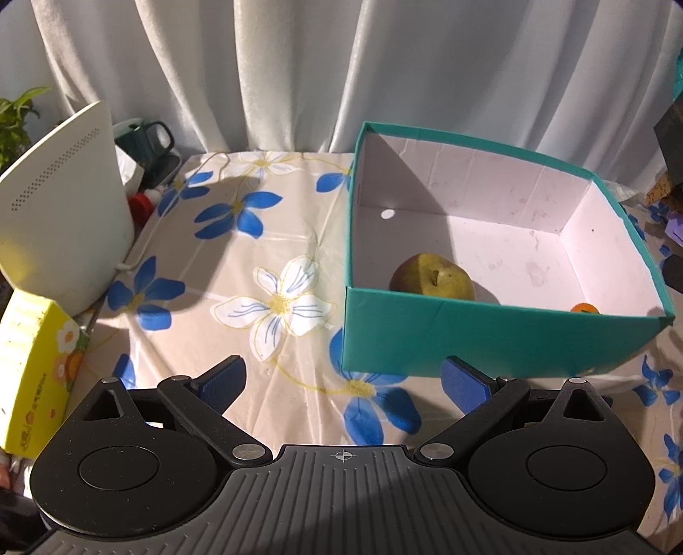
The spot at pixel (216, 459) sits 2.4 inches from the camera.
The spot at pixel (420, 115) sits 15.8 inches from the camera.
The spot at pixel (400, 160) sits 12.4 inches from the camera.
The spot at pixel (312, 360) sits 9.8 inches from the camera.
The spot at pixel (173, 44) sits 10.8 inches from the camera.
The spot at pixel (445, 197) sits 13.6 inches from the camera.
